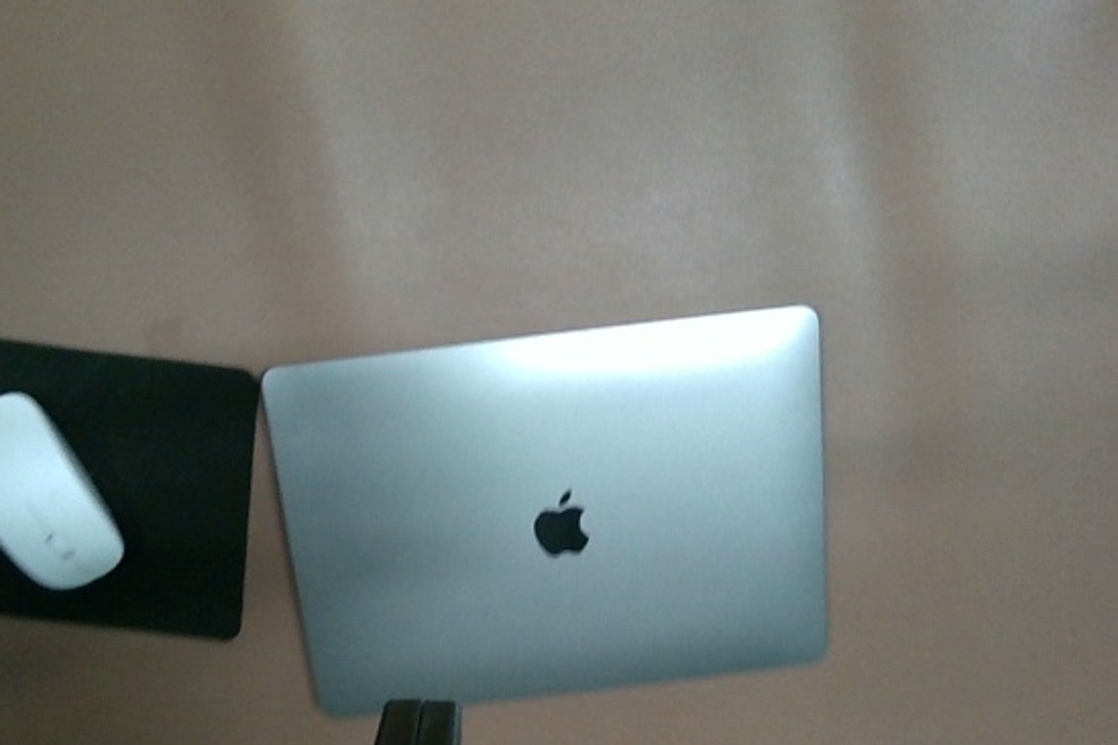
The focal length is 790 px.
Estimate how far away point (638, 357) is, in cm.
43.1
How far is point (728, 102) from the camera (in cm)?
40.9
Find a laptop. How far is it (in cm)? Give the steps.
Location: (569, 509)
Opposite edges: (290, 543), (822, 483)
Apparent size = sqrt((822 - 290)^2 + (543 - 483)^2) = 535 px
Physical size ≈ 30.4 cm
Depth = focal length * physical size / apparent size = 790 * 30.4 / 535 = 44.9 cm
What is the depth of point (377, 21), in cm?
39.8
